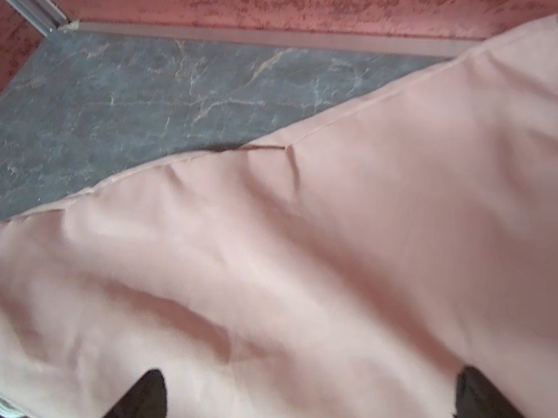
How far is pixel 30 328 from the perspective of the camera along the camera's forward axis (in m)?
0.258

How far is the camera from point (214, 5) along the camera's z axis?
0.419 m

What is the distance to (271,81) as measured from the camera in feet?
1.144

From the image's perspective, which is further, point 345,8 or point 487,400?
point 345,8

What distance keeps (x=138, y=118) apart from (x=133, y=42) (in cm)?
13.1

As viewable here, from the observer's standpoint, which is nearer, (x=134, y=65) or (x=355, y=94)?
(x=355, y=94)

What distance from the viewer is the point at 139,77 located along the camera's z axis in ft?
1.438

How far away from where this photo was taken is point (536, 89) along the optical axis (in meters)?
0.241

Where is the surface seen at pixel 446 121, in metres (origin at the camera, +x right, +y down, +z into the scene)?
(0.120, -0.059, 0.259)

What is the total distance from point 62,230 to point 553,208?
13.85 inches

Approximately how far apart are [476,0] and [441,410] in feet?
0.858

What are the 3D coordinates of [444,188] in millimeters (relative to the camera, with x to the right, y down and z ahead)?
(109, -13, 241)

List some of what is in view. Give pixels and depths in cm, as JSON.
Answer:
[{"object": "leg", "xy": [413, 200], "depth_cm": 24.7}]

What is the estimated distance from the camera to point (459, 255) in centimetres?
22.2

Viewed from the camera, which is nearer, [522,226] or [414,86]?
[522,226]

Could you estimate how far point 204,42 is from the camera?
41.6 cm

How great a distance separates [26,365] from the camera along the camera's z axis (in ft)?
0.795

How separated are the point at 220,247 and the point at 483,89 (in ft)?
0.730
